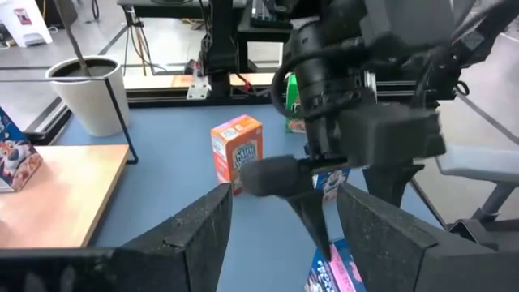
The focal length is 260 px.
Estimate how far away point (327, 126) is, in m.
0.23
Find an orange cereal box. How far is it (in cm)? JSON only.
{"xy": [237, 136], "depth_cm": 39.1}
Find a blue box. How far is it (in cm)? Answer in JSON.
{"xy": [334, 276], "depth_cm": 24.2}
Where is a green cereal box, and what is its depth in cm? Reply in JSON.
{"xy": [293, 128], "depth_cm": 58.6}
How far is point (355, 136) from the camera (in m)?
0.19
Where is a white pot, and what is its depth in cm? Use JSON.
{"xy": [83, 94], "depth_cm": 48.4}
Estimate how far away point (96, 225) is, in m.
0.41
